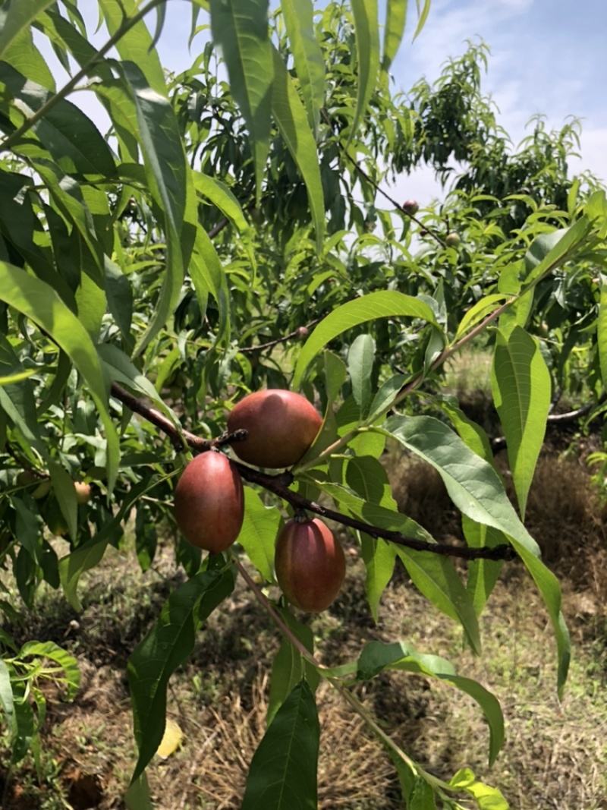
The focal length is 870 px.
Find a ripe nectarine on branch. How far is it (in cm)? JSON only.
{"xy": [275, 427], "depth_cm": 44.9}
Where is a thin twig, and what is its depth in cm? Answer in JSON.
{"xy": [293, 496], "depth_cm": 44.0}
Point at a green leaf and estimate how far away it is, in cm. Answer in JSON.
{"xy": [161, 186], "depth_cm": 32.8}
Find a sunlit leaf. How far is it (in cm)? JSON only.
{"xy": [482, 506], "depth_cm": 39.5}
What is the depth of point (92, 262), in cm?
45.0
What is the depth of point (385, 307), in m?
0.44
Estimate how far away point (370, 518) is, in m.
0.43
